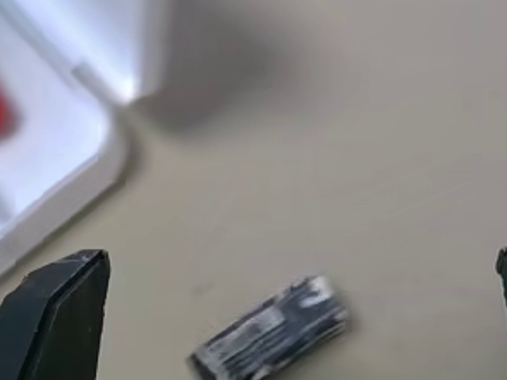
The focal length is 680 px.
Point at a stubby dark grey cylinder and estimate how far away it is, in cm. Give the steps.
Position in the image: (270, 337)
Endpoints: (252, 311), (288, 366)
Size in pixels = sqrt((288 - 252)^2 + (366 - 311)^2) = 66 px
Physical size ≈ 1.7 cm
Depth = focal length * physical size / size in pixels = 680 * 1.7 / 66 = 17.5 cm
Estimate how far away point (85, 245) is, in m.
0.204
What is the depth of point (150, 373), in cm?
18.8
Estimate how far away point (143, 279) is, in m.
0.198
